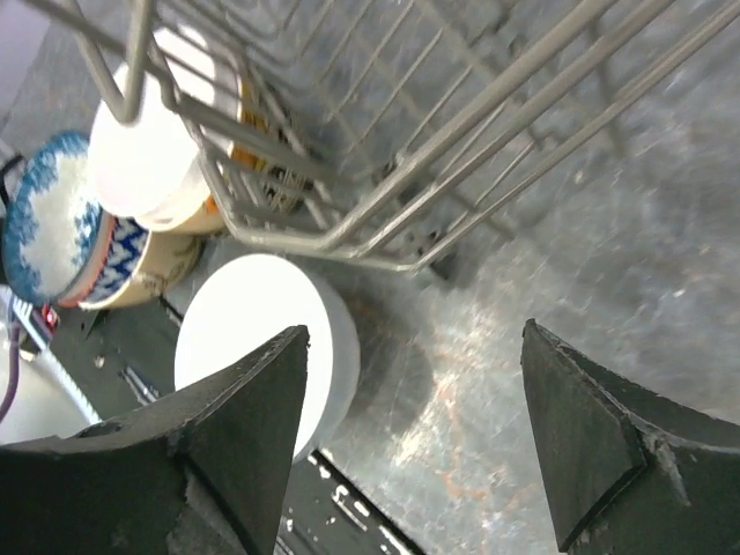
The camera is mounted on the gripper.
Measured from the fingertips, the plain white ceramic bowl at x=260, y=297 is 182 millimetres away.
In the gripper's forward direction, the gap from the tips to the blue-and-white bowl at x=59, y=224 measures 185 millimetres.
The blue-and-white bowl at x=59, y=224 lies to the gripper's left.
